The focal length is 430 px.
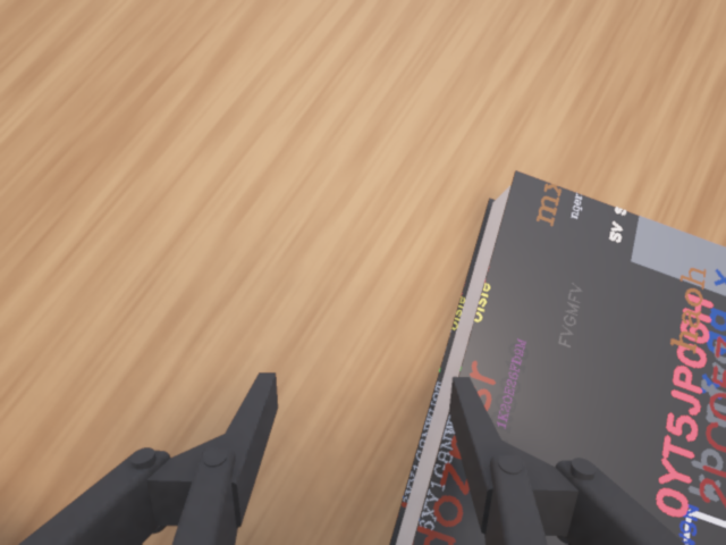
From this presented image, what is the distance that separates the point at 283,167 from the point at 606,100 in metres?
0.15

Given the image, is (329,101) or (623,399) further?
(329,101)

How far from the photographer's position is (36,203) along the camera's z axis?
0.526 feet

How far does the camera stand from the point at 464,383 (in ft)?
0.39

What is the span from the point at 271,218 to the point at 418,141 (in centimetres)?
7.1

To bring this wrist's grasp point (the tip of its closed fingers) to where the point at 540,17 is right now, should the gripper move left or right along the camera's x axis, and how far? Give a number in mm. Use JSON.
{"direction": "right", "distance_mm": 85}

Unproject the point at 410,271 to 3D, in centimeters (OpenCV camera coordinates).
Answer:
(1.9, 0.0, 16.9)

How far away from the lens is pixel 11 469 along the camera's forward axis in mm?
139

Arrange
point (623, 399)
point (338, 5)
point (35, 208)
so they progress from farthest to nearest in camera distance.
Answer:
1. point (338, 5)
2. point (35, 208)
3. point (623, 399)

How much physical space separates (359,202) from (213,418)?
0.10 meters

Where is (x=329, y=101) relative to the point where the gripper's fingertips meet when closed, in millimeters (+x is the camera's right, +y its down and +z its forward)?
(-15, -109, 59)

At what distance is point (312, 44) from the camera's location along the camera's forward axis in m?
0.19

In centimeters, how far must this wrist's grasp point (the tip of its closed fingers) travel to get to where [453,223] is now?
8.4

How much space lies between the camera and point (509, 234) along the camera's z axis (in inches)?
5.86

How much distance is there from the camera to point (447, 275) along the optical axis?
0.558ft

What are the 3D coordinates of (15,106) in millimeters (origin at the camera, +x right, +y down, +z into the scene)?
(-138, -66, 169)

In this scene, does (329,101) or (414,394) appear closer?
(414,394)

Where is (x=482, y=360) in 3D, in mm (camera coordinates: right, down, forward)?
(39, 28, 137)

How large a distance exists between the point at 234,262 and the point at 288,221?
26 mm

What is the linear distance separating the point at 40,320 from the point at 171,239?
5.2cm

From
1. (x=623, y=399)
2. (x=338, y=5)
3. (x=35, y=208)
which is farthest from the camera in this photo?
(x=338, y=5)

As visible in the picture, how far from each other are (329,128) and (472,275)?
0.09m

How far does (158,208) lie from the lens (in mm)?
165

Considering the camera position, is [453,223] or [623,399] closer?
[623,399]

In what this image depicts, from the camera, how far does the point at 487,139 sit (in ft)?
0.61

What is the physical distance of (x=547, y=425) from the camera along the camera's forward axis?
13.4cm
